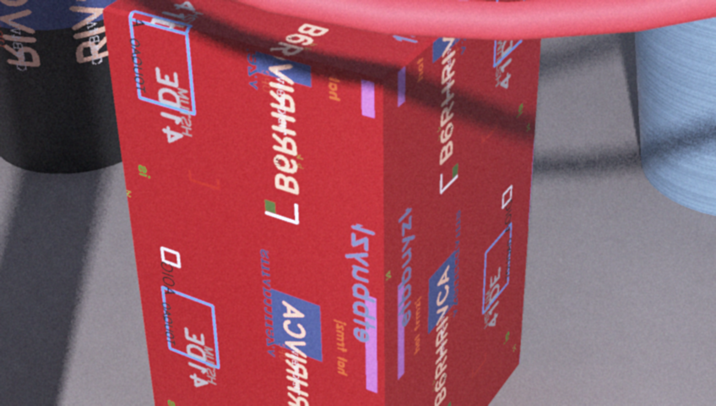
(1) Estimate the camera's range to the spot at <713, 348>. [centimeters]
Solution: 38.0
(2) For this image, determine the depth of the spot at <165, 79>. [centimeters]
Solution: 28.1
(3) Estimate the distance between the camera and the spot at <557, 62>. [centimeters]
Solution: 52.7
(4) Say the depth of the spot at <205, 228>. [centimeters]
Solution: 29.8
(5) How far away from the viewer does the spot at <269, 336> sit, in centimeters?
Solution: 30.5
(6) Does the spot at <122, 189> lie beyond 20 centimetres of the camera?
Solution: yes
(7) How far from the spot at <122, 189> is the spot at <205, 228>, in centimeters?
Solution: 16.3
